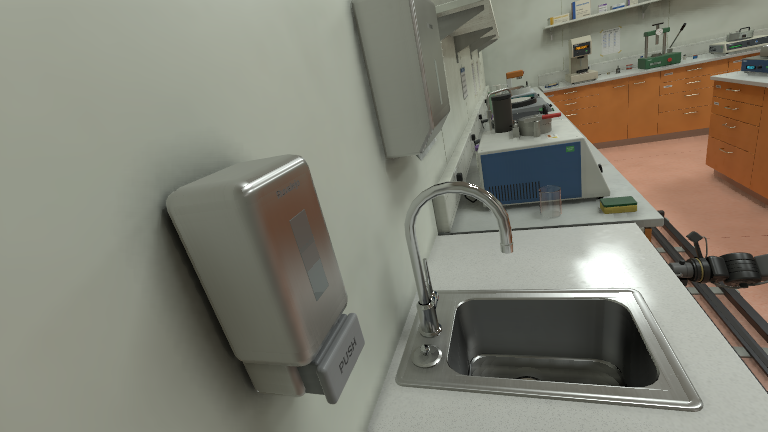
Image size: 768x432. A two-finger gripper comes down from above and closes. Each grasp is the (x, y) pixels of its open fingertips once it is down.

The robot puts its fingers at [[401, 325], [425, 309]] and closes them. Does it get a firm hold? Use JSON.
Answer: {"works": false, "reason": "blocked"}

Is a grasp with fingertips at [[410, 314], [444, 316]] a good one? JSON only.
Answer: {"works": true}

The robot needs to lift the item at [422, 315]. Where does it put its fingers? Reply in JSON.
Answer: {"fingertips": [[411, 320], [444, 313]]}

